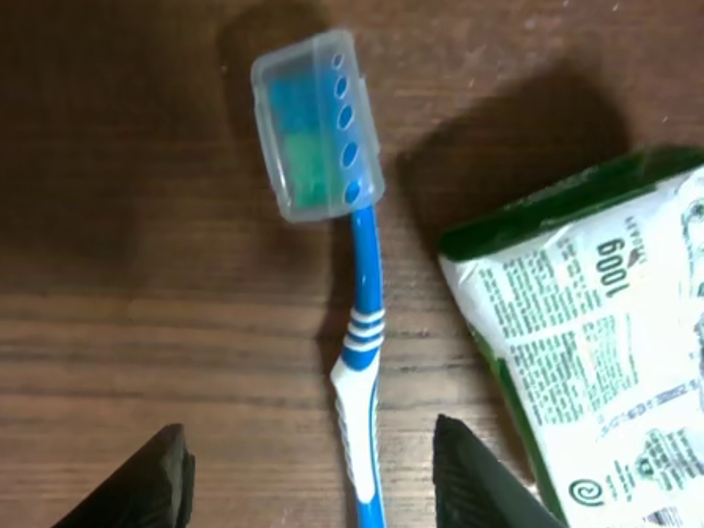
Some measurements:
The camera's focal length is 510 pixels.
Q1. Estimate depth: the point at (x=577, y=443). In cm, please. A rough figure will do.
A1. About 11 centimeters.

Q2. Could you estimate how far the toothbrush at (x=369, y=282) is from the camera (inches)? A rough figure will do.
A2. About 5 inches.

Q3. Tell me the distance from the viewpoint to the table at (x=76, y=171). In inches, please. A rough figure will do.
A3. About 5 inches.

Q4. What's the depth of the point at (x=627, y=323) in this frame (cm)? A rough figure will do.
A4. About 11 centimeters.

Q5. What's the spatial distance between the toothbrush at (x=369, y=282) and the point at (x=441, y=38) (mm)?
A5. About 60 millimeters.

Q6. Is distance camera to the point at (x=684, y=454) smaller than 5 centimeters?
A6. No.

